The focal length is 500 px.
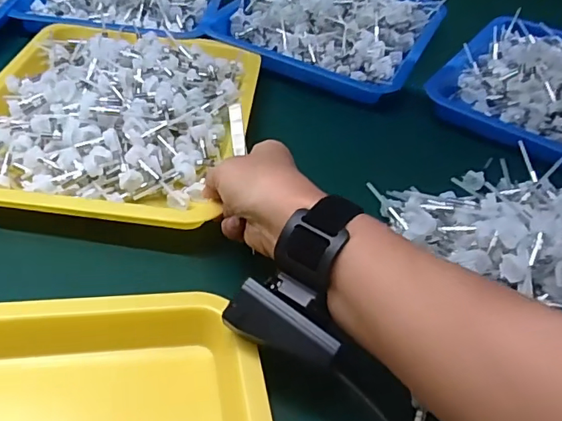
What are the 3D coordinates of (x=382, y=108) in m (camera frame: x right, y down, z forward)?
(0.124, -0.126, 0.650)

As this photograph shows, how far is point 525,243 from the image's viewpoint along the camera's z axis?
1.228 ft

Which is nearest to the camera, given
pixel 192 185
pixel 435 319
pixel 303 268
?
pixel 435 319

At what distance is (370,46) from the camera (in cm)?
65.2

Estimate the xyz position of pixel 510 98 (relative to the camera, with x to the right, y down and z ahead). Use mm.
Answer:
(256, -126, 605)

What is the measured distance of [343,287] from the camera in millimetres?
275

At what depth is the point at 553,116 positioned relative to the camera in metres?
0.574

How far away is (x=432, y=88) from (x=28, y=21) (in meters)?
0.504

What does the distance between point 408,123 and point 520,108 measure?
119 millimetres

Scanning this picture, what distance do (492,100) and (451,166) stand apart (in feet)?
0.287

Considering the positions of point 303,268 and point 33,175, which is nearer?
point 303,268

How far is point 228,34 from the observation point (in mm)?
665

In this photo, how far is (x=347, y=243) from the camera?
0.276 m

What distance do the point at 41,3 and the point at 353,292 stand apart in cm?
60.7

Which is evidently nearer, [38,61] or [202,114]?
[202,114]

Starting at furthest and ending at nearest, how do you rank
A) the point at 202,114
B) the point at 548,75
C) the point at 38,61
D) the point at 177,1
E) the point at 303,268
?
the point at 177,1
the point at 548,75
the point at 38,61
the point at 202,114
the point at 303,268

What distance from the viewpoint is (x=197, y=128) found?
468mm

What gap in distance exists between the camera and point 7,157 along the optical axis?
0.418m

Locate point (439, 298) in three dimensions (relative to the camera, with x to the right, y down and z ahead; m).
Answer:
(0.075, 0.042, 0.246)

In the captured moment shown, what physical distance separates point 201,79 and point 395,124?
254 mm

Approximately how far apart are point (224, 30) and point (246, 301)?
0.485m

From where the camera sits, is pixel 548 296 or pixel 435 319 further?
pixel 548 296

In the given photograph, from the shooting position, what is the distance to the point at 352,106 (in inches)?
26.31
